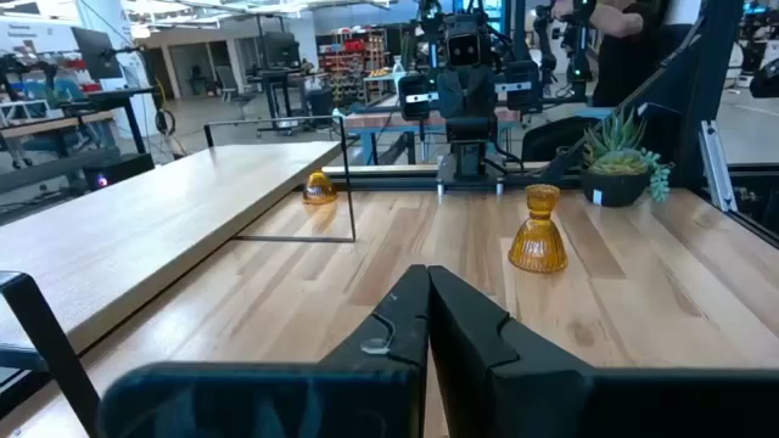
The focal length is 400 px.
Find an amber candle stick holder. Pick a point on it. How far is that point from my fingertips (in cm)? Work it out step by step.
Where the fingertips would meet: pixel (428, 291), depth ≈ 11.0 cm
Amber candle stick holder: pixel (537, 254), depth ≈ 46.1 cm
Forward = object depth − fingertip depth = 46.1 − 11.0 = 35.1 cm
Right of the fingertips ≈ 16.0 cm
Down from the fingertips ≈ 1.9 cm
Total distance = √(forward² + right² + down²) = √(35.1² + 16.0² + 1.9²) = 38.6 cm
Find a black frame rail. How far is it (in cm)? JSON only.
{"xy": [304, 239], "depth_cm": 60.2}
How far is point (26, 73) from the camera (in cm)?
248.1
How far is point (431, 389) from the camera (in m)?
0.310
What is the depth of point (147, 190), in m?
0.374
